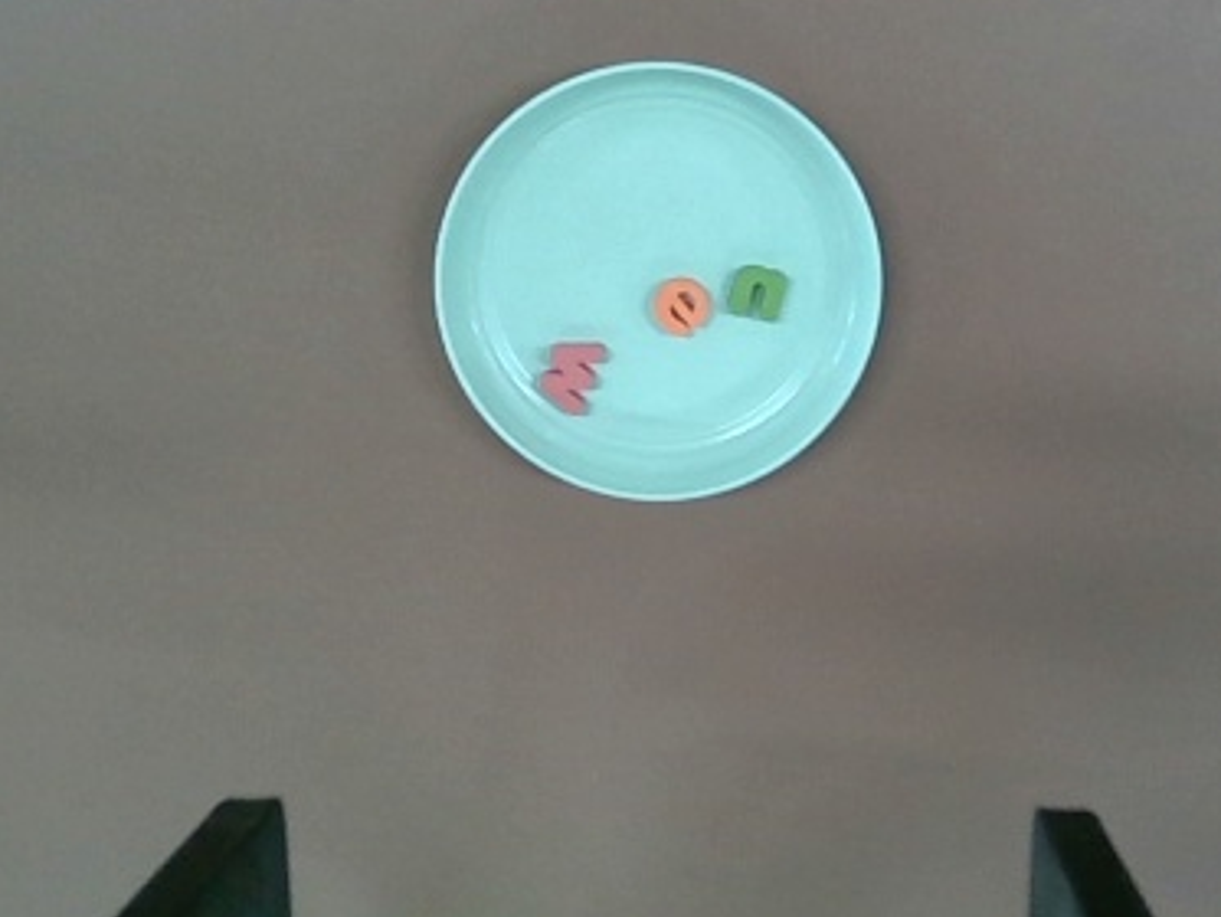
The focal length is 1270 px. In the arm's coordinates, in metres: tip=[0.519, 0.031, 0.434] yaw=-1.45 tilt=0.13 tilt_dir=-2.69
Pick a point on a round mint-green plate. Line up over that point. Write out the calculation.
Round mint-green plate: at (639, 175)
Where the gripper would land: (680, 280)
Error right in the image ≈ -0.016 m
Error up in the image ≈ 0.048 m
Image right, in the arm's axes = (cos(yaw), sin(yaw)) = (cos(-1.45), sin(-1.45)) = (0.121, -0.993)
Image up, in the arm's axes = (-sin(yaw), cos(yaw)) = (0.993, 0.121)
Move = error right × image right + error up × image up = -0.016 × (0.121, -0.993) + 0.048 × (0.993, 0.121) = (0.046, 0.022) m
Target = tip + move = (0.519, 0.031) + (0.046, 0.022) = (0.565, 0.053) m
Length of the move = √(0.046² + 0.022²) = 0.051 m
Lined up before the move (within 0.02 m)? 0.051 ≥ 0.02, so no
